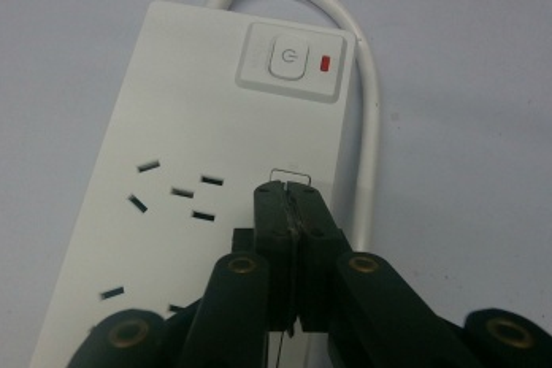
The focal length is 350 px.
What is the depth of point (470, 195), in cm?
14.2
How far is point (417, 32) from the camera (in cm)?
15.9
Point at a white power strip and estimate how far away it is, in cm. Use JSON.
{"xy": [232, 108], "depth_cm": 12.5}
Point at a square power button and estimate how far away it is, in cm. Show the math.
Pixel: (292, 57)
Endpoints: (243, 53), (342, 70)
Apparent span = sqrt((342 - 243)^2 + (70 - 53)^2) = 100 px
Actual span: about 3.7 cm
Depth = focal length * actual span / apparent span = 350 * 3.7 / 100 = 12.9 cm
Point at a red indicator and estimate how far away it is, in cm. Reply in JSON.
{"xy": [324, 57], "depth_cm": 12.7}
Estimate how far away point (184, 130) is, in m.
0.12
